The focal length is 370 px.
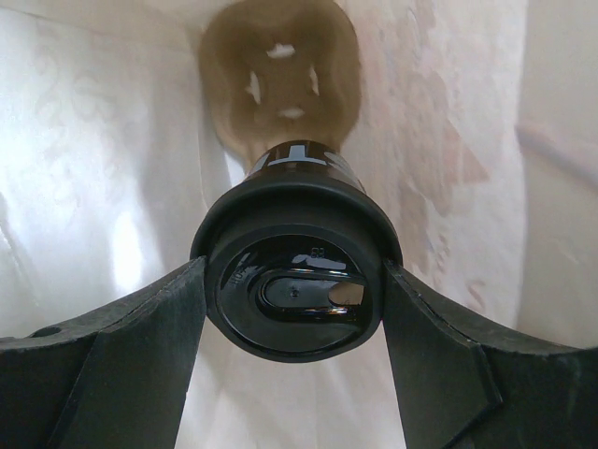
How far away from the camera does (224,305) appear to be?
14.3cm

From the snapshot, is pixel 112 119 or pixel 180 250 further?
pixel 180 250

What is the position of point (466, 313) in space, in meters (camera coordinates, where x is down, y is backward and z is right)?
(0.023, -0.091, 0.040)

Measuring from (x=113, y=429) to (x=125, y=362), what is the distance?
0.014 metres

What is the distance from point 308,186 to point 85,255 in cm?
21.1

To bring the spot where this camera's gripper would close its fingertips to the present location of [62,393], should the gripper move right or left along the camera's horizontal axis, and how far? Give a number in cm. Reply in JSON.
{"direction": "left", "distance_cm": 3.6}

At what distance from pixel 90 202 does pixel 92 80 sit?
0.084 meters

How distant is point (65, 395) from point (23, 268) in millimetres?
235

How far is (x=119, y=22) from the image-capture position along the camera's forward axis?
0.254 metres

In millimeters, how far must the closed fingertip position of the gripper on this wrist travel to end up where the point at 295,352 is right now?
37

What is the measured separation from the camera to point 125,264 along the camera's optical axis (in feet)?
0.913

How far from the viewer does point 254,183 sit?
0.134 m

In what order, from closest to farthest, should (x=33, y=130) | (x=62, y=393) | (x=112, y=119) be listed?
(x=62, y=393)
(x=33, y=130)
(x=112, y=119)

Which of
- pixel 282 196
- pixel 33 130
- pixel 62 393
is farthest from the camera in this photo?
pixel 33 130

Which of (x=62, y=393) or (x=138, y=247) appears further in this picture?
(x=138, y=247)

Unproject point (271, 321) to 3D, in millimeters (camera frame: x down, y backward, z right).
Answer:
(39, -147, -14)

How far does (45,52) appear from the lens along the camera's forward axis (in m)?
0.235

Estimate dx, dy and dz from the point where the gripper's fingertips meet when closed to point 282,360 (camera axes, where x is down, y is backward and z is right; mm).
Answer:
(40, -8, -5)

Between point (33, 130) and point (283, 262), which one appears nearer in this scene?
point (283, 262)

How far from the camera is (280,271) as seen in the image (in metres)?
0.137

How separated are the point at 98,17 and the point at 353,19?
17.3cm

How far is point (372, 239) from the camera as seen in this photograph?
0.446 feet

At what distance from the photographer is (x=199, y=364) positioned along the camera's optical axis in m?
0.316

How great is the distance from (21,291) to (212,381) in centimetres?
16.3

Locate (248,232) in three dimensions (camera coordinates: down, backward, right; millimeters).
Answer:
(3, -126, -20)

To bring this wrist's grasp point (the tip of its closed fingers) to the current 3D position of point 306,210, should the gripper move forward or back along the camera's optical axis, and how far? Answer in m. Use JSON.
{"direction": "back", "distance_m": 0.021}

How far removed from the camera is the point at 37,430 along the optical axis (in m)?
0.061
